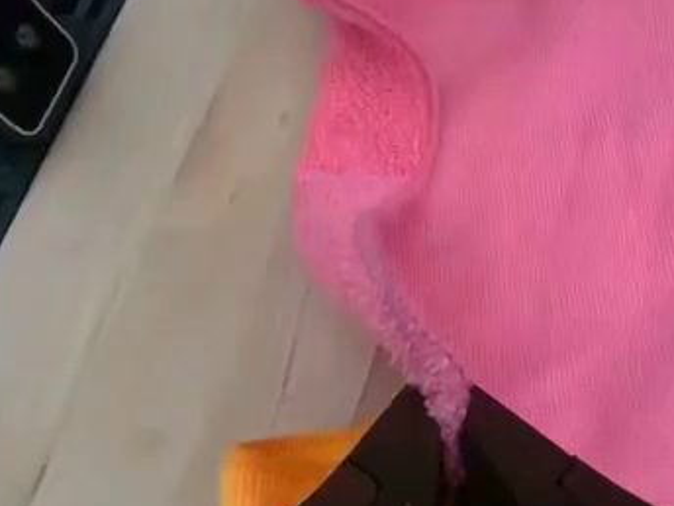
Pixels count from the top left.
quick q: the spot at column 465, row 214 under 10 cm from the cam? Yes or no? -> No.
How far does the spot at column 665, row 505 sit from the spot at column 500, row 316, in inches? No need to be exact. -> roughly 3 in
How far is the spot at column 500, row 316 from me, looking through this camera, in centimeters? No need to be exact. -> It's roughly 19 cm from the lens.
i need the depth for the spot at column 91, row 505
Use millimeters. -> Roughly 204 mm.
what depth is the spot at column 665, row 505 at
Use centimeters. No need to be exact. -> The camera is 16 cm from the spot at column 665, row 505.
